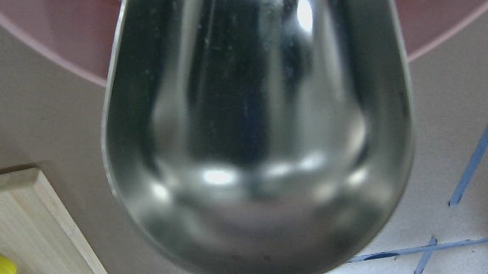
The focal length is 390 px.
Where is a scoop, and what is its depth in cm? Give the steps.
Pixel: (257, 142)
Endpoints: (103, 139), (411, 139)
Apparent size = 411 - 103 = 308 px
Physical size ≈ 10.1 cm
Depth = focal length · physical size / apparent size = 390 · 10.1 / 308 = 12.8 cm
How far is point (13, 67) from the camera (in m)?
0.231
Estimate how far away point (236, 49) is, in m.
0.131
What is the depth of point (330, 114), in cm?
12.8
